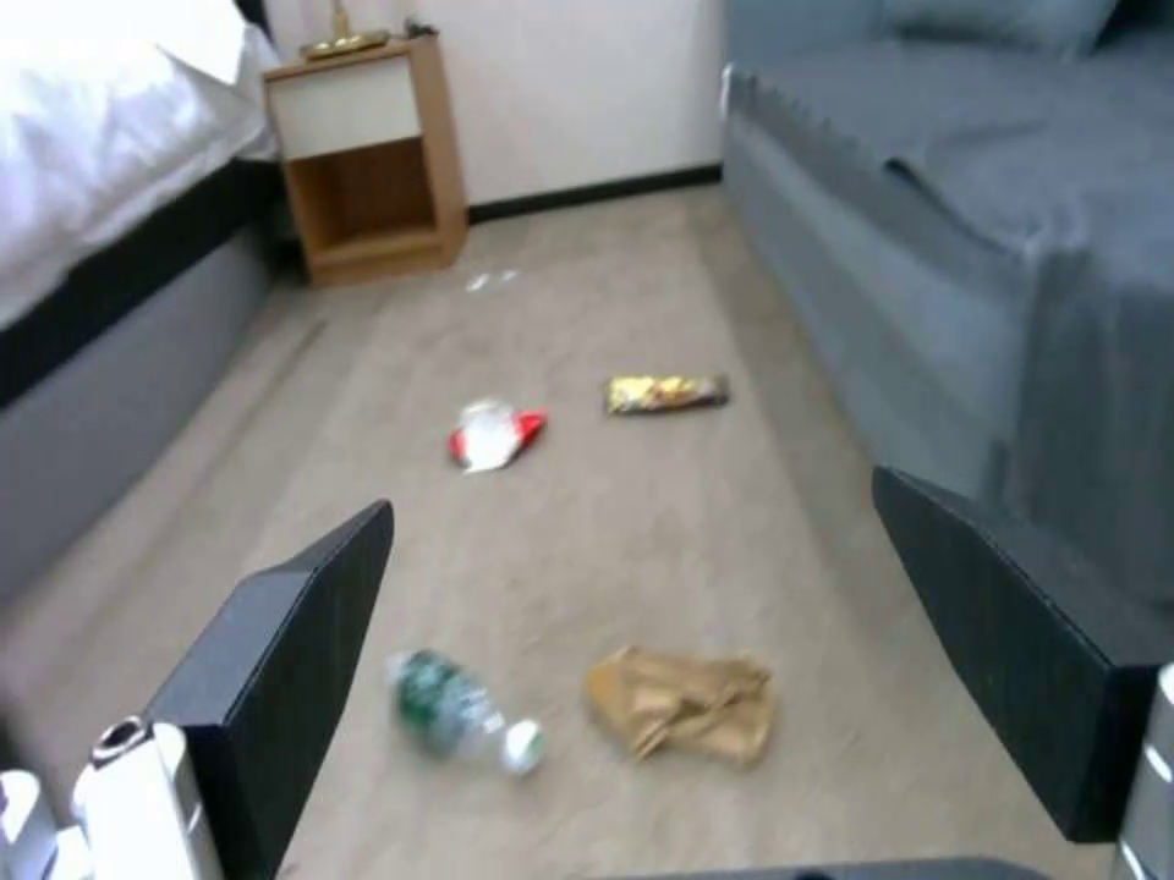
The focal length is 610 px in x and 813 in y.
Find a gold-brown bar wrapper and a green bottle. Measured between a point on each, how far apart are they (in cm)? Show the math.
Gold-brown bar wrapper: pixel (630, 392), depth ~ 102.4 cm
Green bottle: pixel (442, 704), depth ~ 57.8 cm
Gap across the image ~ 32.6 cm
Depth gap = 102.4 - 57.8 = 44.6 cm
Straight-line distance = sqrt(gap across the image**2 + depth gap**2) = sqrt(32.6**2 + 44.6**2) = 55.2 cm
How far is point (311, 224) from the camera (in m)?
1.673
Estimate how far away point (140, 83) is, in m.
1.143
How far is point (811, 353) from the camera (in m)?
1.068
